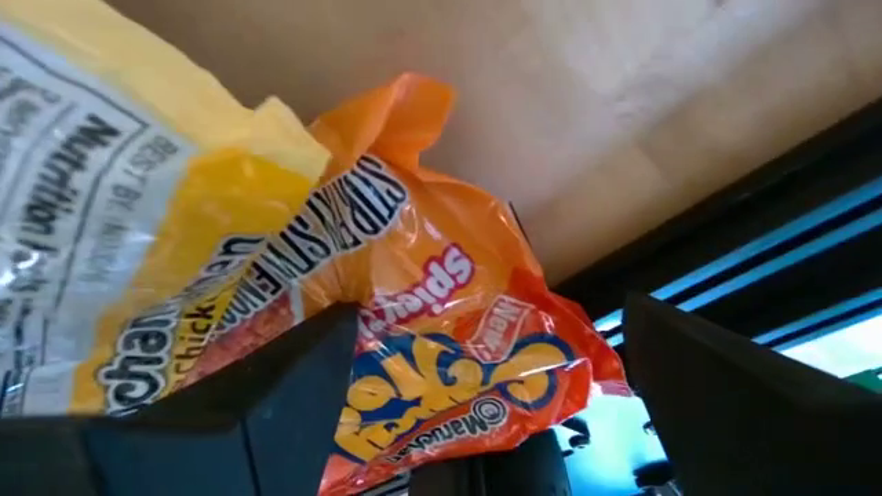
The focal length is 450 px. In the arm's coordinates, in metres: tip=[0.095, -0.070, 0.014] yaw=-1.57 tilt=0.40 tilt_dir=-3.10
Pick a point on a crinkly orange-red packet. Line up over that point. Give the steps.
Crinkly orange-red packet: pixel (455, 346)
Where the gripper would land: (482, 324)
Offset right in the picture ≈ -0.007 m
Offset up in the picture ≈ 0.004 m
Picture right, in the arm's axes = (cos(yaw), sin(yaw)) = (cos(-1.57), sin(-1.57)) = (0.001, -1.000)
Picture up, in the arm's axes = (-sin(yaw), cos(yaw)) = (1.000, 0.001)
Move = offset right × picture right + offset up × picture up = -0.007 × (0.001, -1.000) + 0.004 × (1.000, 0.001) = (0.004, 0.007) m
New position = tip + move = (0.095, -0.070) + (0.004, 0.007) = (0.099, -0.063) m
Distance to move = √(0.004² + 0.007²) = 0.008 m
Lined up before the move (within 0.02 m)? 0.008 < 0.02, so yes
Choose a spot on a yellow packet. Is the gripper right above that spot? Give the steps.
Yellow packet: pixel (126, 234)
Where the gripper would land: (482, 324)
Offset right in the picture ≈ -0.058 m
Offset up in the picture ≈ 0.044 m
Picture right, in the arm's axes = (cos(yaw), sin(yaw)) = (cos(-1.57), sin(-1.57)) = (0.001, -1.000)
Picture up, in the arm's axes = (-sin(yaw), cos(yaw)) = (1.000, 0.001)
Move = offset right × picture right + offset up × picture up = -0.058 × (0.001, -1.000) + 0.044 × (1.000, 0.001) = (0.044, 0.058) m
New position = tip + move = (0.095, -0.070) + (0.044, 0.058) = (0.139, -0.012) m
Distance to move = √(0.044² + 0.058²) = 0.073 m
Lined up (within 0.02 m)? 0.073 ≥ 0.02, so no
